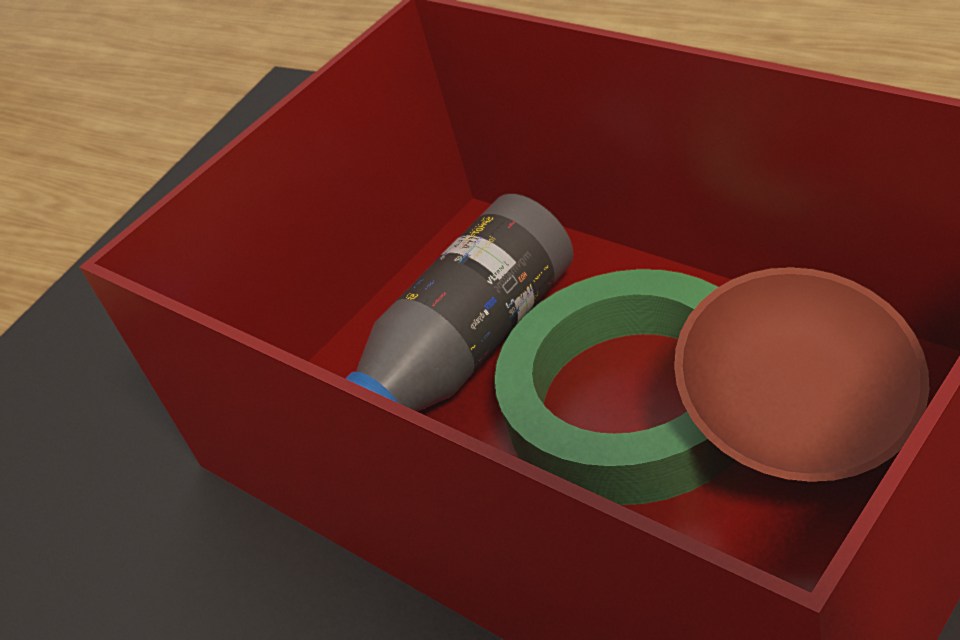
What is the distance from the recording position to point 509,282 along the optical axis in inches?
20.57

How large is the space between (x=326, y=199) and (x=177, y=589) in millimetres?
179

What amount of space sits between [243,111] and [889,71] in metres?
1.185

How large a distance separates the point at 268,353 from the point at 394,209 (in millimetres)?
196

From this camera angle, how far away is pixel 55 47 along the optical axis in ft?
7.590

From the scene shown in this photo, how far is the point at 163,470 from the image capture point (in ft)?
1.780

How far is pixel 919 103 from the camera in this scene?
0.418 meters

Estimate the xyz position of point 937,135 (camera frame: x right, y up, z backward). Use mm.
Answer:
(158, 64, -422)

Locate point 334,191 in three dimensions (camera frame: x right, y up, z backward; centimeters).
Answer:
(-6.5, 5.8, -54.7)

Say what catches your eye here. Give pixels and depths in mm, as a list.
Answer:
- bowl [801, 374]: 460 mm
- bottle [464, 304]: 510 mm

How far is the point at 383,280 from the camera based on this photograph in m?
0.592

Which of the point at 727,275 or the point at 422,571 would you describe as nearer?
the point at 422,571

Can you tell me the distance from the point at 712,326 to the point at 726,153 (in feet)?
0.249

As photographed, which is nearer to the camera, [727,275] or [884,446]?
[884,446]

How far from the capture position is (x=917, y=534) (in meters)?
0.340

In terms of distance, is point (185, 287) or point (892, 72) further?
point (892, 72)

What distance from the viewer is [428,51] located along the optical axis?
1.862 ft

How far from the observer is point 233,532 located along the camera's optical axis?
0.507 meters
